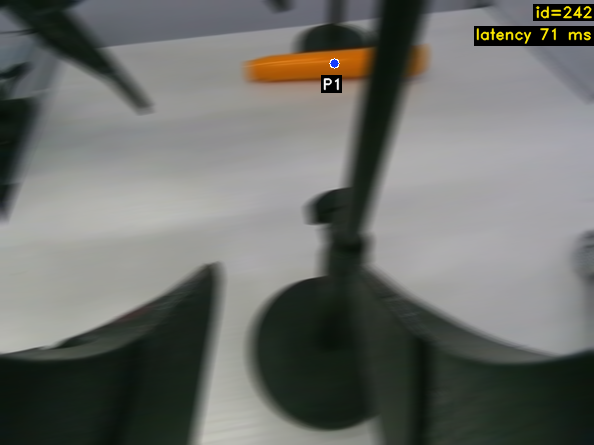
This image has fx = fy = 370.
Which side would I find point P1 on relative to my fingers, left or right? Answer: right
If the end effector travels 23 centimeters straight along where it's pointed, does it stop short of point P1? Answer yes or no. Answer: yes
